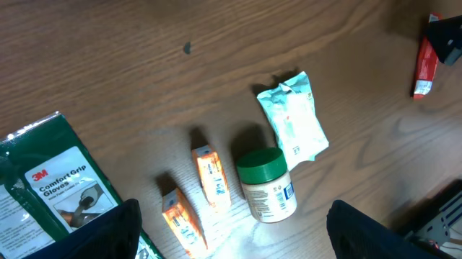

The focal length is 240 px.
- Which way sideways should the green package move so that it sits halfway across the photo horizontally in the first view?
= right
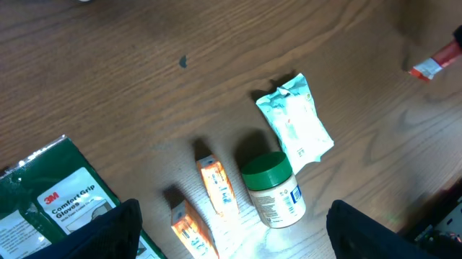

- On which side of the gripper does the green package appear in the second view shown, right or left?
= left
